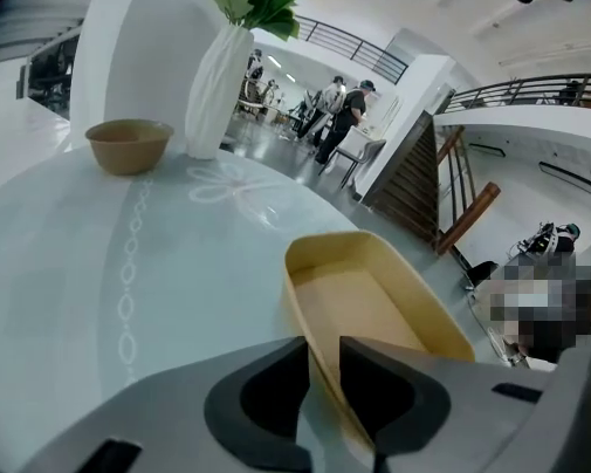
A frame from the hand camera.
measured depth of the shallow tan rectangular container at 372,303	138 mm.
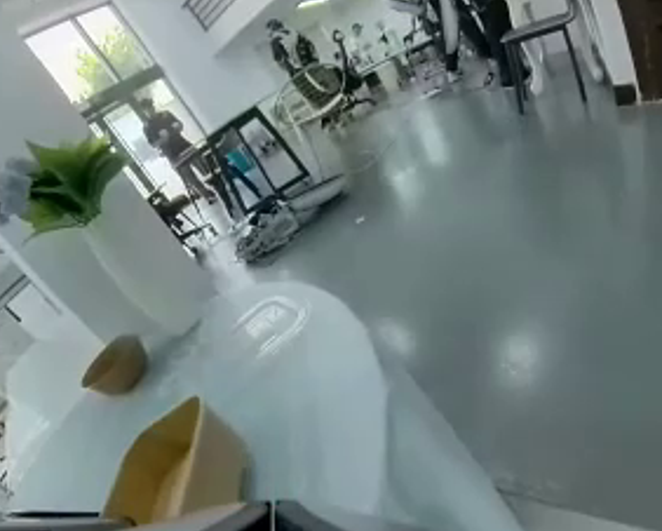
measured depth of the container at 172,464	247 mm.
